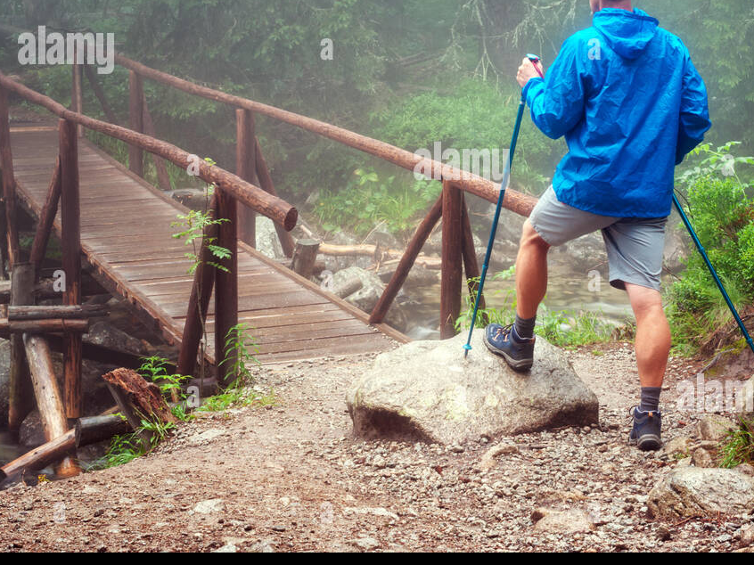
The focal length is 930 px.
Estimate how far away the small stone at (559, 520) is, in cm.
295.1
